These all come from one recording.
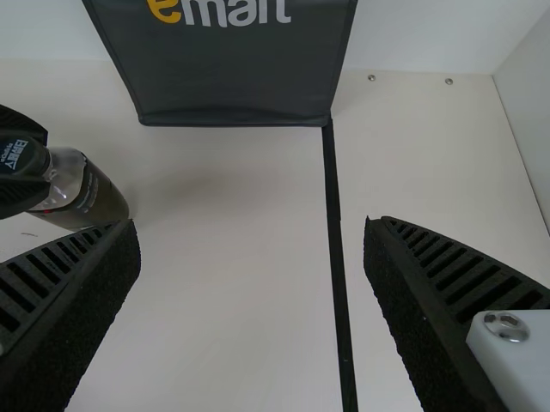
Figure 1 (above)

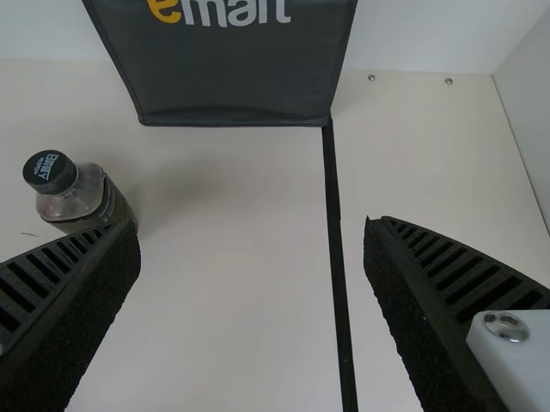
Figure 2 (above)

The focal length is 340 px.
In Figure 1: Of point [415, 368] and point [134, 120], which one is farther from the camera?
point [134, 120]
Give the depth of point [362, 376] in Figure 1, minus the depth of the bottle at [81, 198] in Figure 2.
6.0 cm
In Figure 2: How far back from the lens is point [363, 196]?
around 49.0 cm
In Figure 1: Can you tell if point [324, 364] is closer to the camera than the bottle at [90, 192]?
no
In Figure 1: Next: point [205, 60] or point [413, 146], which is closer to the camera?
point [205, 60]
